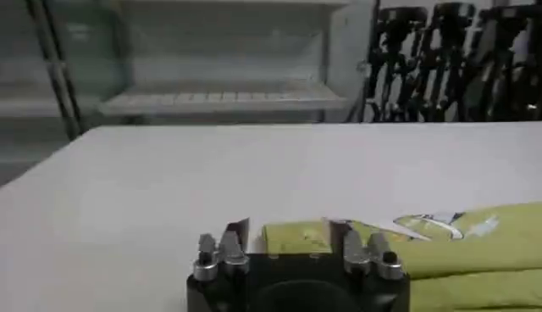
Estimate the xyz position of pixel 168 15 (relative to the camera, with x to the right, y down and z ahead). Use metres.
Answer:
(-0.450, -0.623, 1.204)

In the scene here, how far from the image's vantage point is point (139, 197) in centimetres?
36.2

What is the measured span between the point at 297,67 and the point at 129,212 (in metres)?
1.199

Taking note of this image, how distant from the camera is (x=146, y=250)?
281 millimetres

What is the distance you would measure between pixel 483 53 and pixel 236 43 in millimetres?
1192

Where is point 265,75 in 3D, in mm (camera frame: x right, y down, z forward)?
(-31, -413, 1369)

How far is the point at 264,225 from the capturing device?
12.20 inches

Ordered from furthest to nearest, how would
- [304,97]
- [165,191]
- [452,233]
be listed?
1. [304,97]
2. [165,191]
3. [452,233]

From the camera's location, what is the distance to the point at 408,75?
109.9 centimetres

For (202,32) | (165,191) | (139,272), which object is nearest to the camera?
(139,272)

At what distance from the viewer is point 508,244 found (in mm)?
282

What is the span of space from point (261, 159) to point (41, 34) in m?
0.794

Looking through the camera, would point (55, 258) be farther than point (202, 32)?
No

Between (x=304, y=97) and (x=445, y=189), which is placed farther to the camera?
(x=304, y=97)

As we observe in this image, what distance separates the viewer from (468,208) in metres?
0.351

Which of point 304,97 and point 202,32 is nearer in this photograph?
point 304,97

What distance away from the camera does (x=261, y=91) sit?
1.182m

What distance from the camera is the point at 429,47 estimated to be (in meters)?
1.152

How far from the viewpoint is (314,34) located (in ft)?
4.330

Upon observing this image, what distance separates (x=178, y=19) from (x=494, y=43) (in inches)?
56.36

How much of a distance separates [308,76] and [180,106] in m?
0.678

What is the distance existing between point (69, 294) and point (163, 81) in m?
1.212

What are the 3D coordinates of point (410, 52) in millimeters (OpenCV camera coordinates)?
(538, -414, 1080)
